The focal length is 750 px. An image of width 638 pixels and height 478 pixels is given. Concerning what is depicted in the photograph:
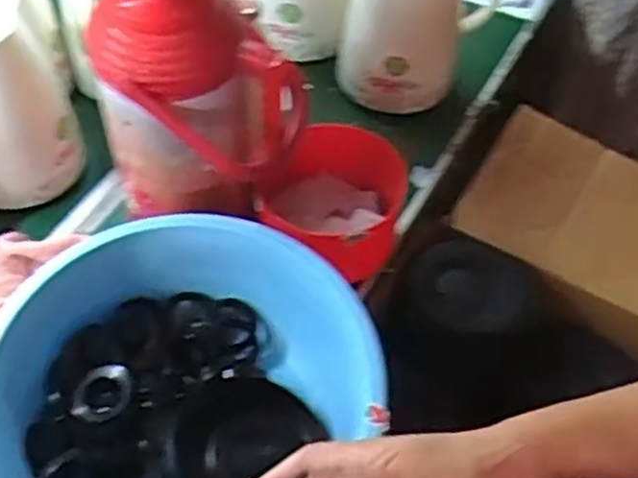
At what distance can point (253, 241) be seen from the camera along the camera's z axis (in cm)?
75.3

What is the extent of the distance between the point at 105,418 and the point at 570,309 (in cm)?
58.9

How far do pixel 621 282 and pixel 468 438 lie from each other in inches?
24.18

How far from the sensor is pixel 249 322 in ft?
2.663

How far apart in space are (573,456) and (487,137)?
65.9 cm

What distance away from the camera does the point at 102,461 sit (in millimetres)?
712

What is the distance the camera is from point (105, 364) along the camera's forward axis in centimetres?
75.2

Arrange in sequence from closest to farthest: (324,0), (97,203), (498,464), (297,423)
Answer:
(498,464)
(297,423)
(97,203)
(324,0)

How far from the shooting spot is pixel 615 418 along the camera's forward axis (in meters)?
0.466

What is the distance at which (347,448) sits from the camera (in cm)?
49.4

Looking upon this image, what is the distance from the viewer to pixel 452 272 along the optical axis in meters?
0.957

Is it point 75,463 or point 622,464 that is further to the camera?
point 75,463

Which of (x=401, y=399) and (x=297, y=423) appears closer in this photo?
(x=297, y=423)

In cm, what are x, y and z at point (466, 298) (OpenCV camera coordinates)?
(18.4, 7.6, 95.8)

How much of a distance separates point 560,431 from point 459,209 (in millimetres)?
569

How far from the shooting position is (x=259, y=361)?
0.842 meters

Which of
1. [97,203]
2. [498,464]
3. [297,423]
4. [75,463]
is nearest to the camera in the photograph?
[498,464]

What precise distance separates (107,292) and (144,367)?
90 mm

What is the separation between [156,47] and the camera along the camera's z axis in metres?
0.675

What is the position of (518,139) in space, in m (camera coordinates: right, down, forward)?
(0.263, -0.132, 1.021)

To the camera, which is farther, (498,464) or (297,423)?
(297,423)

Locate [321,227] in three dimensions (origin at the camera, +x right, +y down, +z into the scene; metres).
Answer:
(0.002, -0.014, 0.907)

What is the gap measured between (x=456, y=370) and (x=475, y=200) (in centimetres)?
22.5
